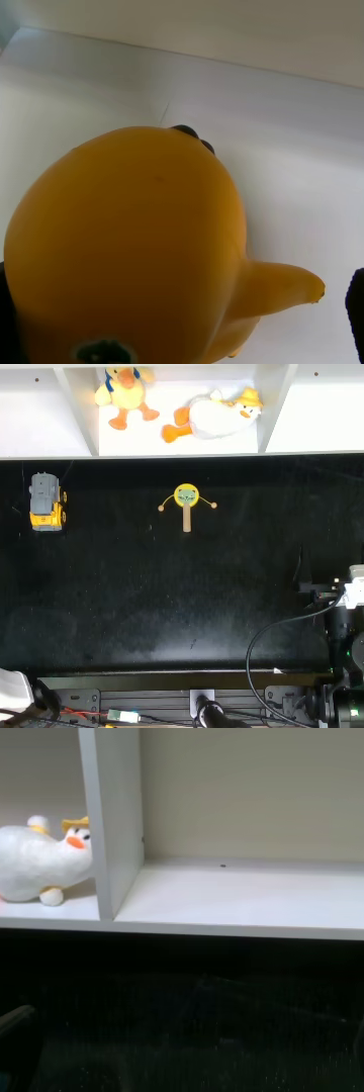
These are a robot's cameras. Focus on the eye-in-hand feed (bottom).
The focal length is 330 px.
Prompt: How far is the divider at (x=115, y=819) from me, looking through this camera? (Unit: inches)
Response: Around 12.5 in

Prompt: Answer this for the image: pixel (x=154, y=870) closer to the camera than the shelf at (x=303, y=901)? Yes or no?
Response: No

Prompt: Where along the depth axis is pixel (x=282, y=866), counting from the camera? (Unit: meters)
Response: Around 0.448 m

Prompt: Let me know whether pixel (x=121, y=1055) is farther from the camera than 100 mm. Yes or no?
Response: Yes

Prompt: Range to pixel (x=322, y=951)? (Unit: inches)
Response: Around 16.1 in

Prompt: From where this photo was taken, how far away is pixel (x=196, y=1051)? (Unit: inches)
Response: Around 11.3 in

